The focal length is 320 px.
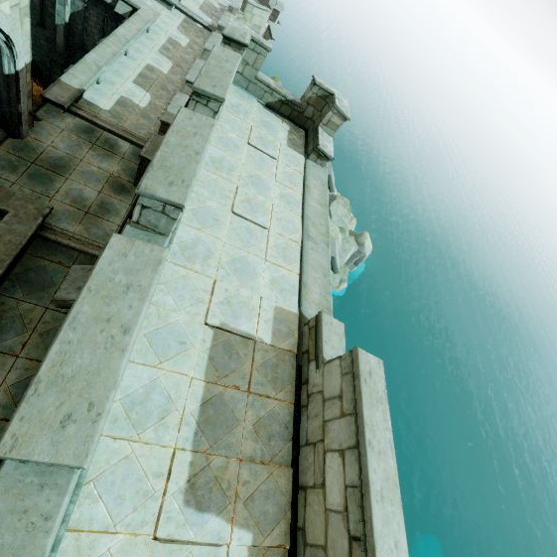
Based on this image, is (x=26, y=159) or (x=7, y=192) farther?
(x=26, y=159)

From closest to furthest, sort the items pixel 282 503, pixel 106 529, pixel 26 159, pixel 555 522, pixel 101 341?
pixel 101 341 → pixel 106 529 → pixel 282 503 → pixel 26 159 → pixel 555 522

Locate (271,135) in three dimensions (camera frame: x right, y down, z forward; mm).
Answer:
(-203, -4074, 8862)

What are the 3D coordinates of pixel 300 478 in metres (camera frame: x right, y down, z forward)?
(0.30, 2.81, 4.62)

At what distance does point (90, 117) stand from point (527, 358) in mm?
95415

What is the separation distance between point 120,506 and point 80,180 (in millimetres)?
10050

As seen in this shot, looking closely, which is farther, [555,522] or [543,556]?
[555,522]

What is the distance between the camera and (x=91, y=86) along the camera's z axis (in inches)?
497

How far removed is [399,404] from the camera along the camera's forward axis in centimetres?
5104

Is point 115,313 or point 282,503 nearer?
point 115,313

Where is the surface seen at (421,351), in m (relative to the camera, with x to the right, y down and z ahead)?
(22.49, 11.47, 51.09)

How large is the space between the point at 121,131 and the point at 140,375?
11348 mm

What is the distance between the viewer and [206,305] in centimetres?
521

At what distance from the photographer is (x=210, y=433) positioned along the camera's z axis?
4.34 m

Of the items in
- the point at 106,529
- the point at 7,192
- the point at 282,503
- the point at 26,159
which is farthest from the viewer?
the point at 26,159

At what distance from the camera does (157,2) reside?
1889 cm

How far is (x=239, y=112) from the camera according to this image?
8534 millimetres

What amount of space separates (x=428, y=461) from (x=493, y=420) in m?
14.2

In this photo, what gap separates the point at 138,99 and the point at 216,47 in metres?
8.94

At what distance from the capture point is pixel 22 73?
832 cm

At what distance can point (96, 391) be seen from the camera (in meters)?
2.70

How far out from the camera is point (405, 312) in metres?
54.1

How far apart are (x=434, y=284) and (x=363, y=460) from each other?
79370mm
